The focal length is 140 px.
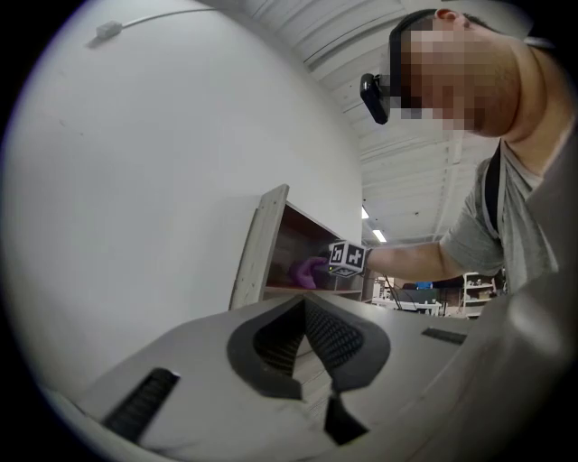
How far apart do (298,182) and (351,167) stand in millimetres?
845

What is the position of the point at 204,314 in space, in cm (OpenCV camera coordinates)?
(-23.6, 22.8, 28.5)

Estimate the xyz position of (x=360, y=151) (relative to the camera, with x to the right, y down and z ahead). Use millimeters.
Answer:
(1008, -1169, 1778)

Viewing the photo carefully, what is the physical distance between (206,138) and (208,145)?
2.6 cm

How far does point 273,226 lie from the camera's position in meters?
0.316

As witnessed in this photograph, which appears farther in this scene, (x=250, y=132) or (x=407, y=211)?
(x=407, y=211)

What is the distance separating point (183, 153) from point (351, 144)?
1548 mm

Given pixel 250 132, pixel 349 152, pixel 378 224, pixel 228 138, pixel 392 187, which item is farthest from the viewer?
pixel 378 224

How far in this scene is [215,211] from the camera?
341mm

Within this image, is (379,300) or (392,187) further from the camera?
(379,300)

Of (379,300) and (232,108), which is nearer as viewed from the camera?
(232,108)

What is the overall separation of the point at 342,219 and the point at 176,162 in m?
0.885

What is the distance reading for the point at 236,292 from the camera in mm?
338

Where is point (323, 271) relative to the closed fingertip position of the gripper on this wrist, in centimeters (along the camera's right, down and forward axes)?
(8.8, 8.6, 31.4)

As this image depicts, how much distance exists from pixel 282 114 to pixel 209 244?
0.679 m

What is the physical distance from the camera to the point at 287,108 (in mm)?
595

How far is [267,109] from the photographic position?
0.498 meters

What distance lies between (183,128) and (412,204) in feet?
12.652

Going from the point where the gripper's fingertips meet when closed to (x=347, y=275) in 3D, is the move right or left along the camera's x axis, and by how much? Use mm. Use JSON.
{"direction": "right", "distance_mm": 129}

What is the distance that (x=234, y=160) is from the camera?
1.273 feet

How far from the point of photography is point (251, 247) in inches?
14.04

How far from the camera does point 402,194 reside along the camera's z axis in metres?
2.397

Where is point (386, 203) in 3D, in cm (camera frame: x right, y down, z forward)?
(219.4, -59.1, 286.3)

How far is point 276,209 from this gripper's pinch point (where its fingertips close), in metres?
0.250

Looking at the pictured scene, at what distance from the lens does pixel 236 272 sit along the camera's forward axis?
363 mm

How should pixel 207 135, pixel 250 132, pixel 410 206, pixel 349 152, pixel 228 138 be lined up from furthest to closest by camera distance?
pixel 410 206, pixel 349 152, pixel 250 132, pixel 228 138, pixel 207 135

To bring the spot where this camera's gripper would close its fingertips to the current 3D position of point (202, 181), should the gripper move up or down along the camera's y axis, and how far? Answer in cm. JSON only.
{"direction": "up", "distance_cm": 18.0}
